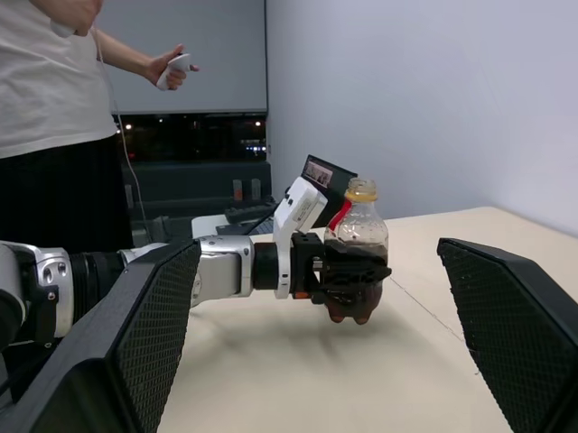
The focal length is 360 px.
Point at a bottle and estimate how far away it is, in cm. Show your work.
Pixel: (358, 234)
Opposite edges: (355, 321), (358, 179)
Size in the image = sqrt((358 - 355)^2 + (321 - 179)^2) = 142 px
True size ≈ 14.8 cm
Distance = focal length * true size / size in the image = 360 * 14.8 / 142 = 37.5 cm
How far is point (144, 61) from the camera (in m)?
0.957
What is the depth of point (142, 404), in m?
0.065
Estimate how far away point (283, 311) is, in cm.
41.7
